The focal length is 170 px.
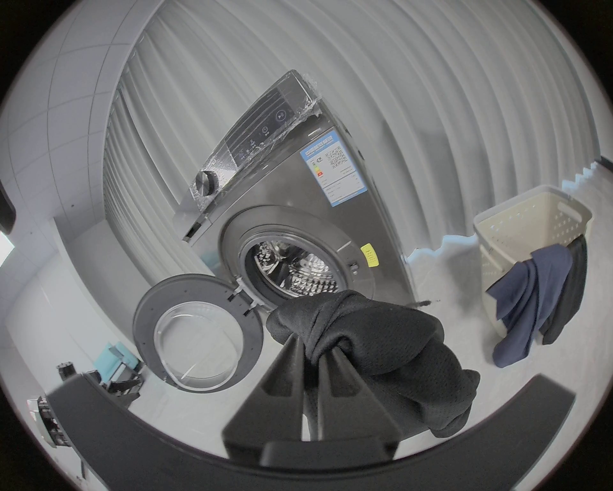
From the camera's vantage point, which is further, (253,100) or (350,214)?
(253,100)

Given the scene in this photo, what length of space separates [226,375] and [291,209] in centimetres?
59.9

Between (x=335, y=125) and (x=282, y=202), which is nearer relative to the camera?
(x=335, y=125)

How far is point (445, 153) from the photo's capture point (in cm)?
55.7

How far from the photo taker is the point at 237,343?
50.8cm

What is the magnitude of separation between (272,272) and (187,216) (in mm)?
440

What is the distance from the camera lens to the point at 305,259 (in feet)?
2.625

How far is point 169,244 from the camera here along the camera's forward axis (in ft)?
5.057

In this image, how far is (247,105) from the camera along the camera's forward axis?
2.204 ft

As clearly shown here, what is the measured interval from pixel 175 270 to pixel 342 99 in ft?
8.030

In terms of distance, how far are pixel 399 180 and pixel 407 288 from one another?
0.604 metres

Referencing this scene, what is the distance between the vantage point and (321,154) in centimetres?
24.9

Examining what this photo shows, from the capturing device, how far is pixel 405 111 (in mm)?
561

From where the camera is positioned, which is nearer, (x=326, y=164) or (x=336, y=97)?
(x=326, y=164)

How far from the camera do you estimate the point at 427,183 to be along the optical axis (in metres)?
0.680

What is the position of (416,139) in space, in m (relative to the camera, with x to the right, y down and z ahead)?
(0.516, -0.498, 0.612)

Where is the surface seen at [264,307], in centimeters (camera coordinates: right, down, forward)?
(-16.2, 23.3, 59.4)

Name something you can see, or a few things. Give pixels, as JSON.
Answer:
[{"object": "navy garment", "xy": [530, 301]}]
